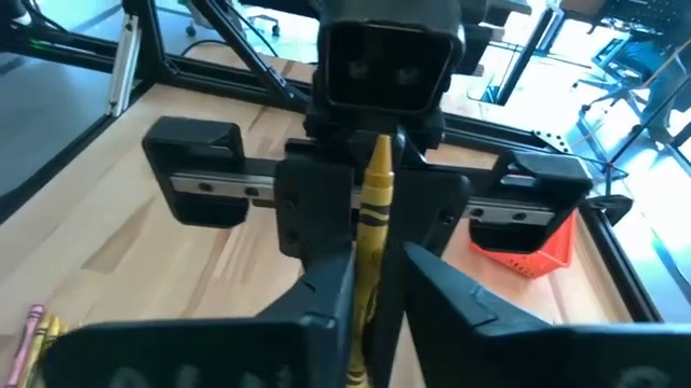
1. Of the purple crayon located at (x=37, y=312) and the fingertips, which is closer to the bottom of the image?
The purple crayon located at (x=37, y=312) is nearer the bottom of the image than the fingertips.
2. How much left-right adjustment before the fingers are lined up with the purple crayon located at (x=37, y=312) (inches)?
I'd say 11.4 in to the left.
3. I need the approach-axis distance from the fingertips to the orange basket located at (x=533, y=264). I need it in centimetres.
26.3 cm more.
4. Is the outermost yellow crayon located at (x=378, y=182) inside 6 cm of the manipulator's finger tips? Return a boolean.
True
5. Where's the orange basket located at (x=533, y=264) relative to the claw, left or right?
Right, that's it.
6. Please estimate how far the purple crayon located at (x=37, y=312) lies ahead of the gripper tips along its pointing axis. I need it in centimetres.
Around 15.5 cm forward.
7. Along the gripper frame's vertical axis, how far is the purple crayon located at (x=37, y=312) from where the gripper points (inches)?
You'd move 5.9 in down.
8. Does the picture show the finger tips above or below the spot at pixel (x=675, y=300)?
The finger tips appear above the spot at pixel (x=675, y=300) in the picture.
